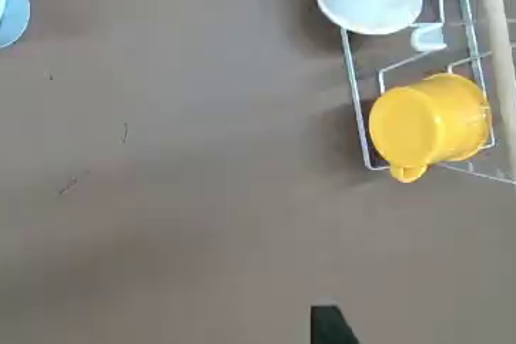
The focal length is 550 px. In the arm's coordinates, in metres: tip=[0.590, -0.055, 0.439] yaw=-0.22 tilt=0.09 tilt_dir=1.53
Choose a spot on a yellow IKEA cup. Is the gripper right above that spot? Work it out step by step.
Yellow IKEA cup: at (426, 122)
Spot straight below the gripper: (182, 156)
Error right in the image ≈ 0.192 m
Error up in the image ≈ 0.041 m
Image right, in the arm's axes = (cos(yaw), sin(yaw)) = (cos(-0.22), sin(-0.22)) = (0.976, -0.218)
Image up, in the arm's axes = (-sin(yaw), cos(yaw)) = (0.218, 0.976)
Move = error right * image right + error up * image up = 0.192 * (0.976, -0.218) + 0.041 * (0.218, 0.976) = (0.196, -0.002) m
Target = tip + move = (0.590, -0.055) + (0.196, -0.002) = (0.786, -0.057) m
Distance to move = sqrt(0.196^2 + (-0.002)^2) = 0.196 m
Lined up (within 0.02 m)? 0.196 >= 0.02, so no
